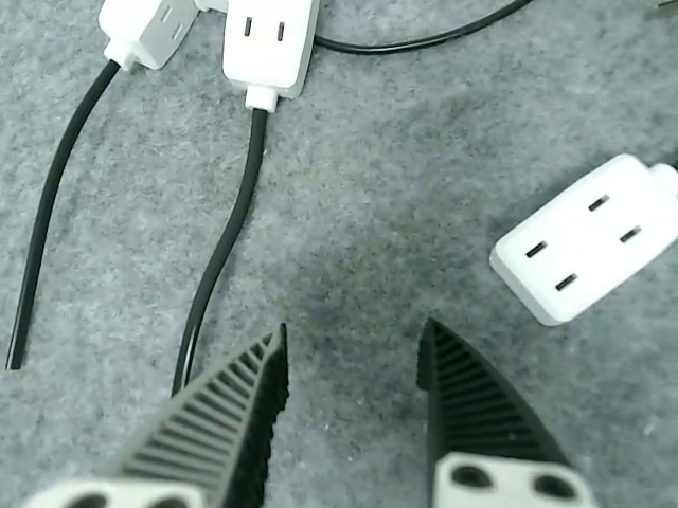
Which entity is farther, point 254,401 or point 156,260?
point 156,260

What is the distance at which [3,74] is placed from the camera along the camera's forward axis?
0.205 meters

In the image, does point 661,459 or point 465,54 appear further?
point 465,54

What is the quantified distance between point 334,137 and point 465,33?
5.7cm

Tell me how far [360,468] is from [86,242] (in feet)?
0.429

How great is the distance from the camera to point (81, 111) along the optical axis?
0.611 feet

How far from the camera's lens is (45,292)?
18.5 cm

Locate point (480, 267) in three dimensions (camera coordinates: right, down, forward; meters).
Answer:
(0.046, 0.004, 0.153)

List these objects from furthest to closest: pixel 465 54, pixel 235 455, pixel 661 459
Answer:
pixel 465 54
pixel 661 459
pixel 235 455

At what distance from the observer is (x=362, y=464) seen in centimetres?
15.2

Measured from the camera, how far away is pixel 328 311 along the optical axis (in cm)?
16.2

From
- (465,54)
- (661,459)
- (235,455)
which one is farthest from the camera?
(465,54)

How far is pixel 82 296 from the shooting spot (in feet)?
0.599

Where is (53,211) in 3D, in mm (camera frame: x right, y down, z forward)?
(-111, -18, 188)

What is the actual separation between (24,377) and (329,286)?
0.123 meters

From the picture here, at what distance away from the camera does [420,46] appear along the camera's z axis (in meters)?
0.167

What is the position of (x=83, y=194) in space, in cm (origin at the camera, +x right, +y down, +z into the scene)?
(-9.9, -2.4, 18.7)

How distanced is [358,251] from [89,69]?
13.7cm

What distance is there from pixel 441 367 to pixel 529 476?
0.036m

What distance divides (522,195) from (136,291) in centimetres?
14.1

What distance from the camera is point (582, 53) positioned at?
0.158 metres

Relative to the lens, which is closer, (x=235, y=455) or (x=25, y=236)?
(x=235, y=455)

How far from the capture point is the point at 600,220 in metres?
0.137
